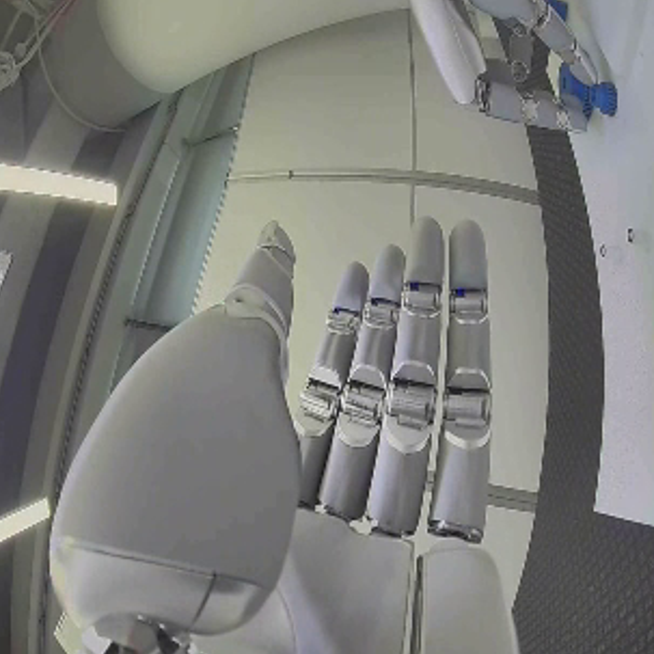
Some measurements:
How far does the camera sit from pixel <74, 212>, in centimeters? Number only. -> 131.8
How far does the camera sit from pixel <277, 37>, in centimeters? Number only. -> 118.3
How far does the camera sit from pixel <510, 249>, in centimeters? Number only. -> 91.6
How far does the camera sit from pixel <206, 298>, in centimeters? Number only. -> 116.2
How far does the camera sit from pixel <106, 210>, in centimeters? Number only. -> 140.1
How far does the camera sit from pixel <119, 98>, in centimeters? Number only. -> 123.3
